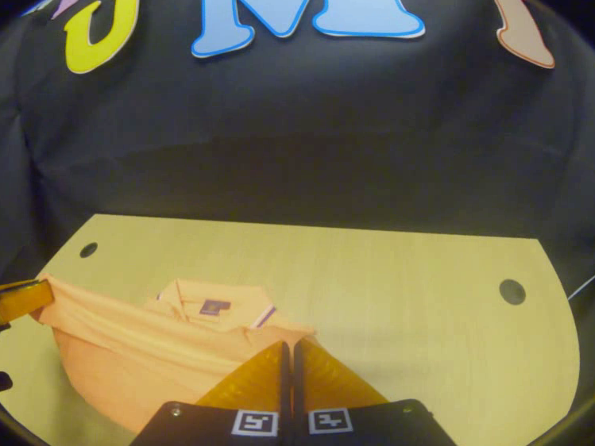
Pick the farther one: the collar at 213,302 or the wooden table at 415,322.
the collar
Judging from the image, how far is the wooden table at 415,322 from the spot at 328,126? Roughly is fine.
approximately 34 centimeters
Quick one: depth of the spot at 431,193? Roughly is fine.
approximately 39 centimeters
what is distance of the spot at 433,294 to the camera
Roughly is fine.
approximately 31 centimeters
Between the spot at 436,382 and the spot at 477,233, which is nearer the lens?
the spot at 436,382
